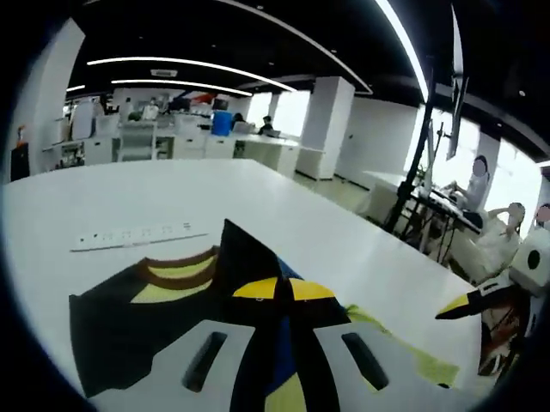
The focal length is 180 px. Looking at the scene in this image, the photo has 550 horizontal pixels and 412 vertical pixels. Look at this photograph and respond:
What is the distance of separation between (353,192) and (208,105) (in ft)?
18.28

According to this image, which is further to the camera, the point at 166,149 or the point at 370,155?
the point at 370,155

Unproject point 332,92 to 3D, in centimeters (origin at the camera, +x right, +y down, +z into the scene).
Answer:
(118.3, -265.2, 374.5)

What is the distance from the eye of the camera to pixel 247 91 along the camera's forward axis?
19.395 feet

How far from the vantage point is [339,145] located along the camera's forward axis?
4.49m

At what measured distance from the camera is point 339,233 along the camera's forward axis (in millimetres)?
422

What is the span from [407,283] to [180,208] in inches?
20.06

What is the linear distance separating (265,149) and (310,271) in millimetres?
3026

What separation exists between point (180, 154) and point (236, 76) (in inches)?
191.66

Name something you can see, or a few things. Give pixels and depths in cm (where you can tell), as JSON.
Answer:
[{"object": "shirt", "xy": [185, 279], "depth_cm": 19.8}, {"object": "dark sleeve", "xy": [246, 258]}]

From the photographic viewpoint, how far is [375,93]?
3.98 metres

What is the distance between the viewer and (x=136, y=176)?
18.11 inches

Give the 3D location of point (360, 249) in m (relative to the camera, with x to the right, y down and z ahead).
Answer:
(0.171, 0.106, 0.369)

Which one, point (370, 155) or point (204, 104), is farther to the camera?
point (204, 104)

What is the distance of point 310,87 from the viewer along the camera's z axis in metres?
4.70

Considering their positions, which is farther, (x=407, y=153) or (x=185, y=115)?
(x=407, y=153)

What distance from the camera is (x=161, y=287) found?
0.17 meters

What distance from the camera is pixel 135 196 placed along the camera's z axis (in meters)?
0.35
